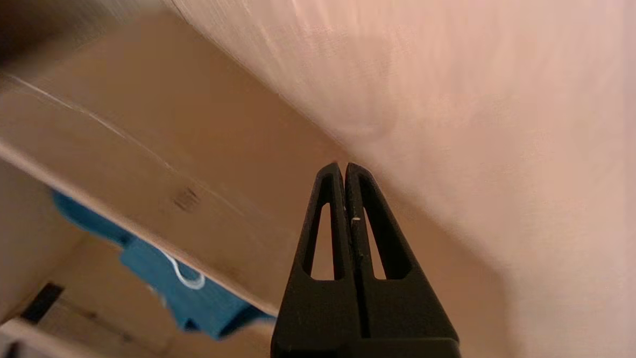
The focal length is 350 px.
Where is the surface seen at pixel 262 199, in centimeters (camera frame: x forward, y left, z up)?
(18.5, 3.0, -1.1)

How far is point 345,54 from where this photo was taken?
0.227 m

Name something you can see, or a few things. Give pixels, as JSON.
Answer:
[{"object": "sandal", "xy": [184, 291]}]

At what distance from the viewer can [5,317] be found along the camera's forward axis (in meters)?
0.319

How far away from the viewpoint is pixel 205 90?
0.206 metres

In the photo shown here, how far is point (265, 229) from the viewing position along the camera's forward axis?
176mm

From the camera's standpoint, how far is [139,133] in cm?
16.5

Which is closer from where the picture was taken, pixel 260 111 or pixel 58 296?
pixel 260 111

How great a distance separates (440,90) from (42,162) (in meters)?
0.218

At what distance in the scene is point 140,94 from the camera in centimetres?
17.6

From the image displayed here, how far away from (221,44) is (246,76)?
0.028m

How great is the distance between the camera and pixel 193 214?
0.160 meters

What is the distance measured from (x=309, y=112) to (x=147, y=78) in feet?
0.367

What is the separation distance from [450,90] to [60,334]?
0.418 metres

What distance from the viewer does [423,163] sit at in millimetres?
263

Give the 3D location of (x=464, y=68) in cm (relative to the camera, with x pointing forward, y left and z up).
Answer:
(21.6, -9.1, 6.8)

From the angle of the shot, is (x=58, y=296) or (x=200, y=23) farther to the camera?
(x=58, y=296)

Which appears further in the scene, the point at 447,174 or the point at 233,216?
the point at 447,174
